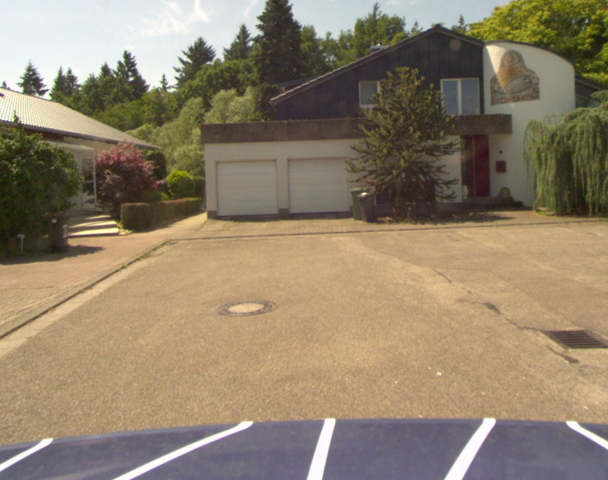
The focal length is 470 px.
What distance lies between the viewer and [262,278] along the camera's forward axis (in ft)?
27.7

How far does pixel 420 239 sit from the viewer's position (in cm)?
1212

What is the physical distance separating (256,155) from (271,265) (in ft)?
29.1

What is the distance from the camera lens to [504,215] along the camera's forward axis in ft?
52.0

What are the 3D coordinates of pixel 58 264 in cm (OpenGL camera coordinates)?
(-529, -47, -1077)

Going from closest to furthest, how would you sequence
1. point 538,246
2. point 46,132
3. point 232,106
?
point 538,246 < point 46,132 < point 232,106

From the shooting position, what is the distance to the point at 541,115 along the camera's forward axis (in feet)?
54.9

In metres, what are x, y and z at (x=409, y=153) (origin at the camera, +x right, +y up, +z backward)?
(3.99, 3.27, -17.17)

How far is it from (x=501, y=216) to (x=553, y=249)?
595cm

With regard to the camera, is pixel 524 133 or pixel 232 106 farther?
pixel 232 106

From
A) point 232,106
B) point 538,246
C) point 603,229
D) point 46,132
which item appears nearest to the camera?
point 538,246

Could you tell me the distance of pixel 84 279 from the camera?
361 inches

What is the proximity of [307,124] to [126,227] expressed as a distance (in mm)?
7226

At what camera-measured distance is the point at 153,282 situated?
28.2 feet

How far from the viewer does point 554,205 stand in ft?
46.5

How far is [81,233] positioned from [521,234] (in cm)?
1311

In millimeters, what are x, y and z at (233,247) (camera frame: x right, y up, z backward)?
(-1787, -151, -12586)

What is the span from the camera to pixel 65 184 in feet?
38.2

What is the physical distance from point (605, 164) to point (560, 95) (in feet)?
17.8

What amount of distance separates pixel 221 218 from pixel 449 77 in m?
10.7

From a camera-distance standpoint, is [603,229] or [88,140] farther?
[88,140]

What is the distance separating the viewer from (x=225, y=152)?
58.1 ft
